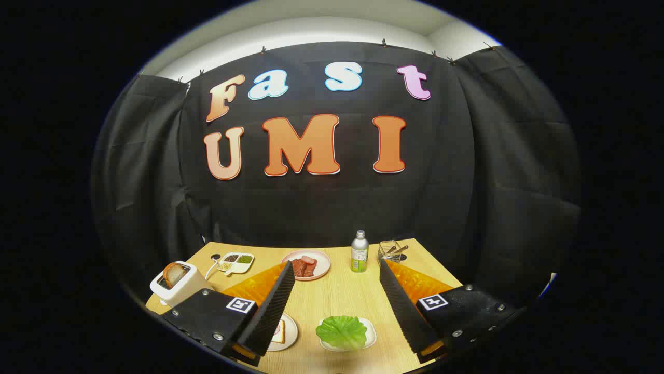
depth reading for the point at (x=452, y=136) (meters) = 0.735
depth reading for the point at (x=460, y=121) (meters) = 0.695
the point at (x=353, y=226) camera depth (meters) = 0.863
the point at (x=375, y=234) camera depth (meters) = 0.870
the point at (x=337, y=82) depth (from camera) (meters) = 0.695
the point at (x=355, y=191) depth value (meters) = 0.824
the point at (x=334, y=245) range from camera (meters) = 0.888
